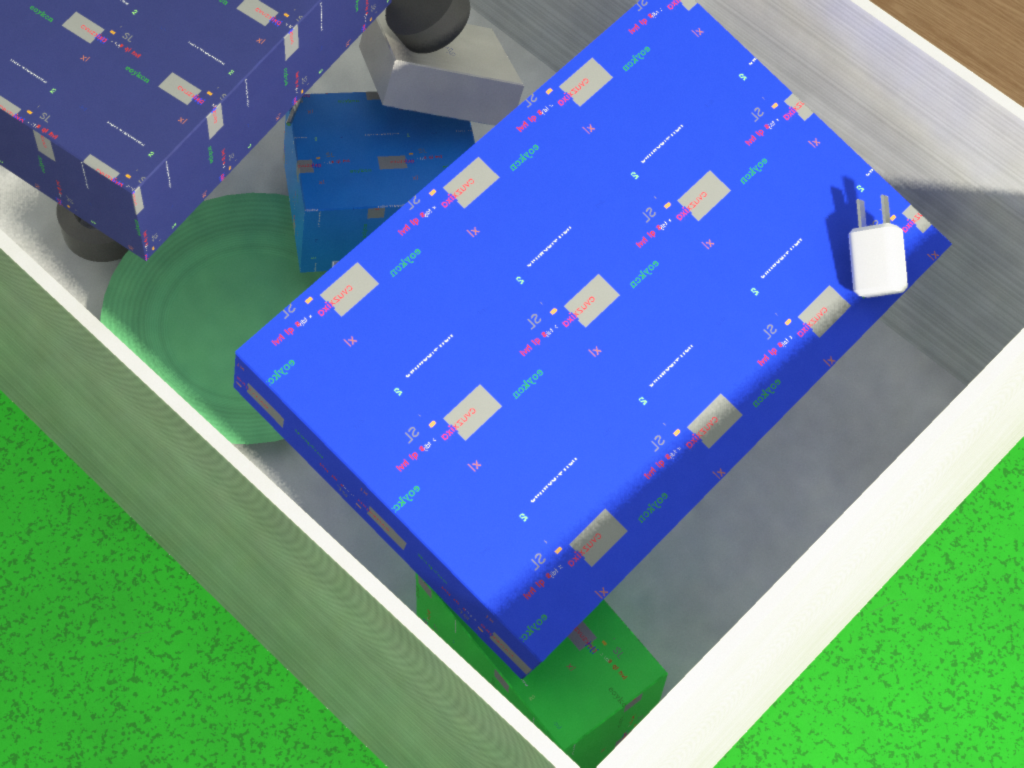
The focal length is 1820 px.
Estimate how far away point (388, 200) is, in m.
1.021
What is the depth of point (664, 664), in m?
0.964
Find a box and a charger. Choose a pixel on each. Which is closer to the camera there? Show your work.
Box: pixel (443, 74), depth ≈ 101.7 cm
Charger: pixel (877, 255), depth ≈ 88.7 cm
Depths: 88.7 < 101.7
Closer: charger
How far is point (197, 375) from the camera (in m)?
1.037
